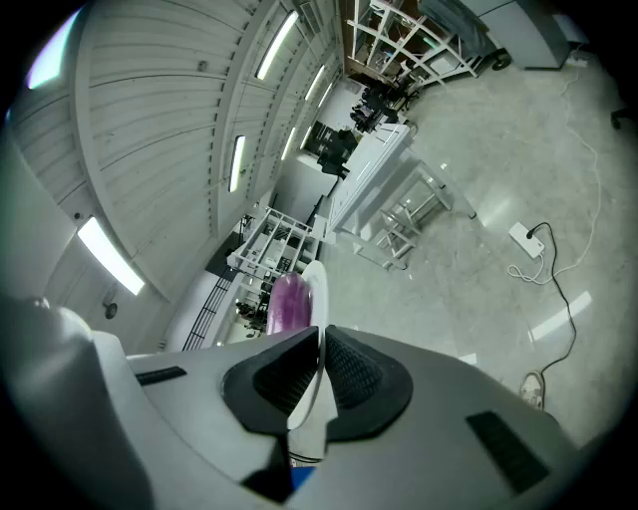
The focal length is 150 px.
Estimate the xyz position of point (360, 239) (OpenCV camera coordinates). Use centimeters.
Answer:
(27.4, -10.2, 105.0)

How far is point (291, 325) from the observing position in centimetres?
14.9

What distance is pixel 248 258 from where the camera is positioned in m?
3.066

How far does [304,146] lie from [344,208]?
16.447 feet

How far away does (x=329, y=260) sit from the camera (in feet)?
10.356

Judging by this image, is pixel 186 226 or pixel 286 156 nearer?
pixel 186 226

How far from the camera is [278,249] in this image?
3.815 meters

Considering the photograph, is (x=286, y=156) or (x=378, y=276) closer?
(x=378, y=276)

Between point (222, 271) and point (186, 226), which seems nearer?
point (186, 226)

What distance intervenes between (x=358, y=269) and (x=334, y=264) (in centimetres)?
92.8

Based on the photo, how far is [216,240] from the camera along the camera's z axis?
129.09 inches

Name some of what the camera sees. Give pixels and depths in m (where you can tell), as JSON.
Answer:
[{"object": "eggplant", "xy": [290, 303], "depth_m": 0.157}, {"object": "plate", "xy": [314, 290]}]

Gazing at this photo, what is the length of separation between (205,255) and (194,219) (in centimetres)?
94.1

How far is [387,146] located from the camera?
0.604 m

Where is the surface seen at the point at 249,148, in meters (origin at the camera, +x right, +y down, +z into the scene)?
(-1.735, -2.532, 2.998)

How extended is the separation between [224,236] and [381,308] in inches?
153.45

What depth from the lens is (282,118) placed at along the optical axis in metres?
3.312

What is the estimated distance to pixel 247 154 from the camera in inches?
120.64
